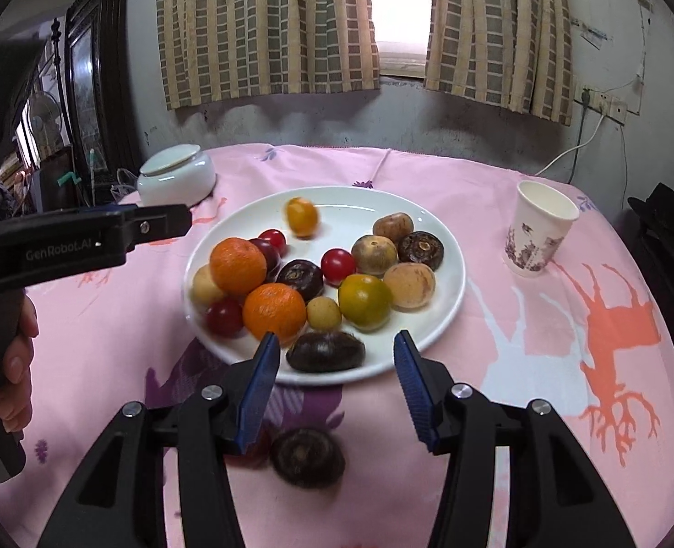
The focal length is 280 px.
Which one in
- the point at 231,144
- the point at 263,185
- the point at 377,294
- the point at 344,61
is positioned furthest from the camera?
the point at 231,144

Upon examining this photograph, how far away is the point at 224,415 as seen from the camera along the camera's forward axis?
7.1cm

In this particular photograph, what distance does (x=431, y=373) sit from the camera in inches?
3.54

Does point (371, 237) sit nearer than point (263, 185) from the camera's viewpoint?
Yes

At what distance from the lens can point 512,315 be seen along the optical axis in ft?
0.71

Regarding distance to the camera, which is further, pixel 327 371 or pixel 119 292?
pixel 119 292

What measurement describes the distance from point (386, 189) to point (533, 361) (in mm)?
292

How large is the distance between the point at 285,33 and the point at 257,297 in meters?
0.82

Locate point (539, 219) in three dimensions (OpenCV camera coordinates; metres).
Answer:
(0.182, -0.048, 0.202)

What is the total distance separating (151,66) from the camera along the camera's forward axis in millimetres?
863

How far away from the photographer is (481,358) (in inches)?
7.55

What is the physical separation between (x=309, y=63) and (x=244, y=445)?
936 millimetres

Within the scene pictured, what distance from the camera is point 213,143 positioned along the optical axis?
3.548 ft

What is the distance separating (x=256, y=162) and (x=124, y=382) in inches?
16.28

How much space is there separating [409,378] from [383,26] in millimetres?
1000

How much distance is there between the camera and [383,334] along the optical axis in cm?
21.1

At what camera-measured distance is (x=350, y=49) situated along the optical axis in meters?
0.65

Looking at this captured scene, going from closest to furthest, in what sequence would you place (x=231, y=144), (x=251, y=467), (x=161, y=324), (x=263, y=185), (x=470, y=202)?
(x=251, y=467) < (x=161, y=324) < (x=470, y=202) < (x=263, y=185) < (x=231, y=144)

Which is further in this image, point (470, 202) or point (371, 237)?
point (470, 202)

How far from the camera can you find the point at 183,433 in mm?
57

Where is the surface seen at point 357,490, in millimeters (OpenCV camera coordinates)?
(12, 130, 132)

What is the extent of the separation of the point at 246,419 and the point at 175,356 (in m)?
0.17

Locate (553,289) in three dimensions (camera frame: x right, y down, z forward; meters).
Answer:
(0.223, 0.018, 0.227)
